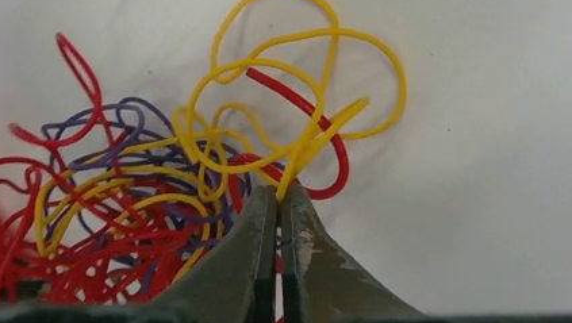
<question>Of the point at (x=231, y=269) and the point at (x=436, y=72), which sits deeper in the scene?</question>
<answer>The point at (x=436, y=72)</answer>
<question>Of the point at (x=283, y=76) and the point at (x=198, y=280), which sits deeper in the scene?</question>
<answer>The point at (x=283, y=76)</answer>
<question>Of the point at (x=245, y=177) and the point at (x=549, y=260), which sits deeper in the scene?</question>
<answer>The point at (x=245, y=177)</answer>
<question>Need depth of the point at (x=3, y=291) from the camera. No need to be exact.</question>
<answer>Approximately 19 cm</answer>
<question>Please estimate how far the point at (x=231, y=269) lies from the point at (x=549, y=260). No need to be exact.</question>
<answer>Approximately 11 cm</answer>
